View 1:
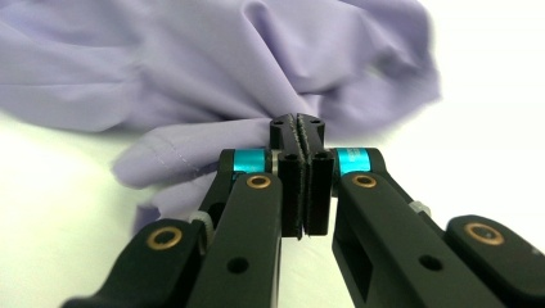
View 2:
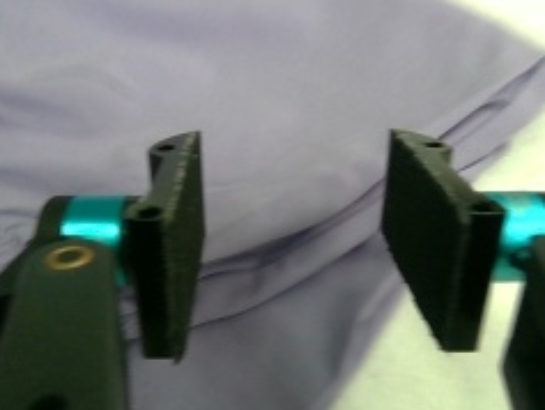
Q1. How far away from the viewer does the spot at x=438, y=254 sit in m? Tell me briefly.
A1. It's about 0.085 m away.

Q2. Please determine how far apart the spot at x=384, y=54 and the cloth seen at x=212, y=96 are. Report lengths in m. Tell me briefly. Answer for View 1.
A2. Approximately 0.106 m.

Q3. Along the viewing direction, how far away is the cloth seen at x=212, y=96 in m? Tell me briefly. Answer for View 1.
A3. About 0.144 m from the camera.

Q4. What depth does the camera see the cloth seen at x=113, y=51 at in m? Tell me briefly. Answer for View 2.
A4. Its depth is about 0.164 m.

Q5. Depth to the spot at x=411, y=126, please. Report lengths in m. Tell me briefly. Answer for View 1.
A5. 0.180 m.

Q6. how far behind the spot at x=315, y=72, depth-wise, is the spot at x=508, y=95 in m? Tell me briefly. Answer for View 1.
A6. Roughly 0.048 m farther from the camera.

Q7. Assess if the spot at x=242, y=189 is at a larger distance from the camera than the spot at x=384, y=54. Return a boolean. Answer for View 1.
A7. false

